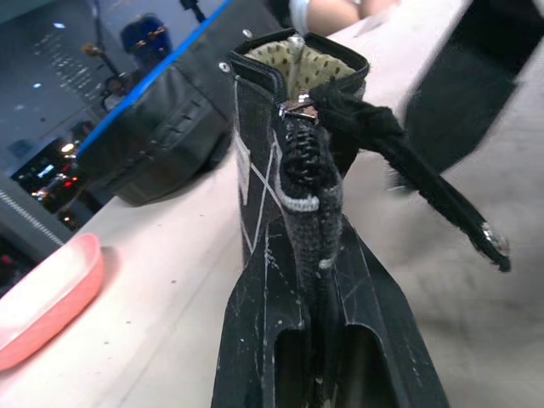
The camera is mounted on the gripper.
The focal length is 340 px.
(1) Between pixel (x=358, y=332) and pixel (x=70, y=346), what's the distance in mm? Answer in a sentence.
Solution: I get 298 millimetres.
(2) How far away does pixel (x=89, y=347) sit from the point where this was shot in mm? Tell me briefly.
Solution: 259 millimetres or so.
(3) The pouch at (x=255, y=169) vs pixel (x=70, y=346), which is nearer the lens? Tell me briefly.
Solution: The pouch at (x=255, y=169), I think.
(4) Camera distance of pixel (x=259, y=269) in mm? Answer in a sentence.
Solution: The camera is 69 millimetres from pixel (x=259, y=269).
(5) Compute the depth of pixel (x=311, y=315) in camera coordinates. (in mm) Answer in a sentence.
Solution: It's about 65 millimetres away.
